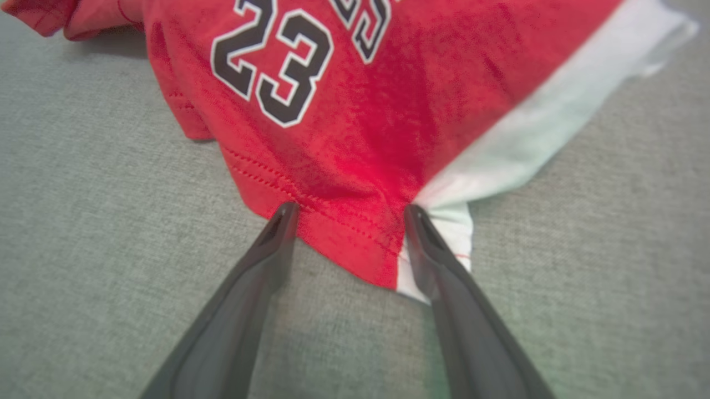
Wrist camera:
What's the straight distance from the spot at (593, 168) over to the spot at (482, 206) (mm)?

46 mm

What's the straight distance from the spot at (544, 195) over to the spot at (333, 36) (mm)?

87 mm

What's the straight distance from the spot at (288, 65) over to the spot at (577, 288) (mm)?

109 mm

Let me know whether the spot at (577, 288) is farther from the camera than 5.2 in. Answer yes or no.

no

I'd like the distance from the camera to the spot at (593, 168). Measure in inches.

3.8 in

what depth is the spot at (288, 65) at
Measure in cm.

7.9 cm

